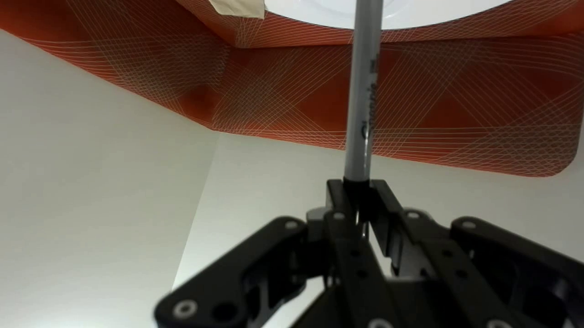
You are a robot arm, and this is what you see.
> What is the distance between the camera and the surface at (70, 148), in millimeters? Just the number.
1146
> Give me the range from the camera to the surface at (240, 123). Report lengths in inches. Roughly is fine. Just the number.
55
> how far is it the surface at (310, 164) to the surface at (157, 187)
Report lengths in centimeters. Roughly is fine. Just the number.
66
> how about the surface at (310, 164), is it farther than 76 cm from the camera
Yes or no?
Yes.
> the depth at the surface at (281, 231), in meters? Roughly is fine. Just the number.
0.12
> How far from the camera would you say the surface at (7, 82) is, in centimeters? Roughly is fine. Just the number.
98
